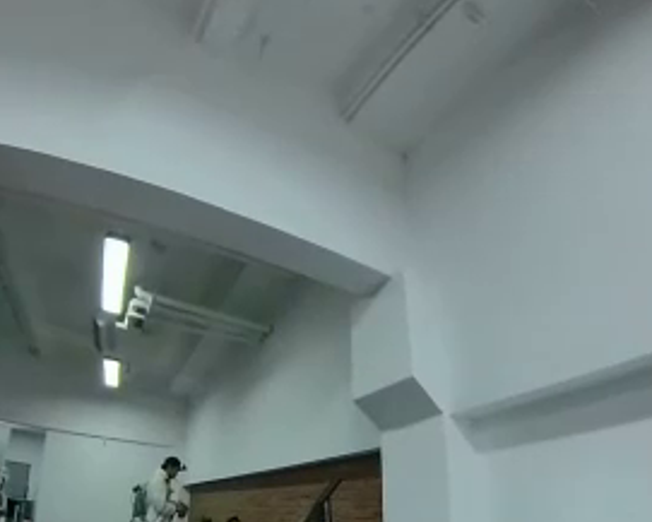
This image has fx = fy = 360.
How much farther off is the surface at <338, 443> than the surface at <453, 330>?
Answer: About 0.47 metres.
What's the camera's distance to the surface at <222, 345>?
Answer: About 4.37 metres.
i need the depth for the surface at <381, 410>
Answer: About 1.50 metres.
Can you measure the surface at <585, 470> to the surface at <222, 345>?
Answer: About 4.11 metres.
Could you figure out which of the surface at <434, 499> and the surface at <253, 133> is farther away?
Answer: The surface at <253, 133>.
